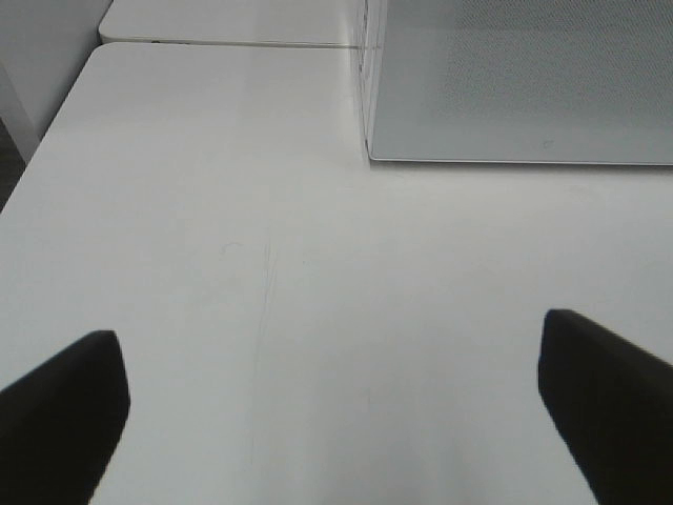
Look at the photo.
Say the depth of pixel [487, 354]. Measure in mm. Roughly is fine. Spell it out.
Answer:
four hundred millimetres
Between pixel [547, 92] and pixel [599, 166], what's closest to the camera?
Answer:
pixel [547, 92]
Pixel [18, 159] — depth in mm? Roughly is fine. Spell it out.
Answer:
five hundred seventy-six millimetres
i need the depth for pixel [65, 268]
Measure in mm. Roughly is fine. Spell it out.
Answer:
four hundred forty-four millimetres
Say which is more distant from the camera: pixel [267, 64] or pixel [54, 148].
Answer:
pixel [267, 64]
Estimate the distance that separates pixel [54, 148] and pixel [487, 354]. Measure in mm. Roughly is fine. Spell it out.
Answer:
four hundred seventy-two millimetres
